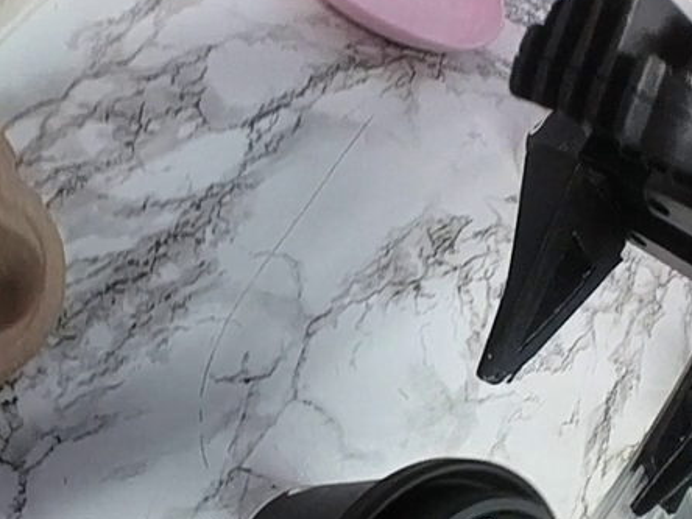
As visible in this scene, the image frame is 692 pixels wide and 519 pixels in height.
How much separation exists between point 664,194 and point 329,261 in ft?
0.537

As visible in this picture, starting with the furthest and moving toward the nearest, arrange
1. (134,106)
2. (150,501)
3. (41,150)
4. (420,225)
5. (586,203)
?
(420,225), (134,106), (41,150), (150,501), (586,203)

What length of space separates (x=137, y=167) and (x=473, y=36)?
26.2cm

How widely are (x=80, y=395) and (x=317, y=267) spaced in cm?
12.5

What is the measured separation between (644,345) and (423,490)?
0.343m

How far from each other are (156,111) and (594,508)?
357 millimetres

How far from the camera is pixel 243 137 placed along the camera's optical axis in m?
0.258

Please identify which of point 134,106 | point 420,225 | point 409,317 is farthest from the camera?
point 420,225

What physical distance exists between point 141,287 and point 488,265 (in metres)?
0.202

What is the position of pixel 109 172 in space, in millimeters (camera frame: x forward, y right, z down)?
(219, -106, -40)

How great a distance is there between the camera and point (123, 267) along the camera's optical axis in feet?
0.691

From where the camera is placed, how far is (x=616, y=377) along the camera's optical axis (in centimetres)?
34.7

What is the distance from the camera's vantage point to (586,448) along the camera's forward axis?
310mm

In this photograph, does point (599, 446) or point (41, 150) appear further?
point (599, 446)

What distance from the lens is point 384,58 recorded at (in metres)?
0.328

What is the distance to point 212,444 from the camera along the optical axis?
205 mm

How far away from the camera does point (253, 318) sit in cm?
23.2

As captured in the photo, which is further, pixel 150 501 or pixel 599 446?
pixel 599 446

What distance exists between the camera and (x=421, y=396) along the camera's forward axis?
261 millimetres

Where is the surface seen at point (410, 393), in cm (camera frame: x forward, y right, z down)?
(25.8, 3.2, 6.8)

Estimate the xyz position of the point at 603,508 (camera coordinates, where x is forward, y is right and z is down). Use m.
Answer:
(0.303, 0.176, 0.171)

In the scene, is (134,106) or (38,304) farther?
(134,106)

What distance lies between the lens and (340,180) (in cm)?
27.9
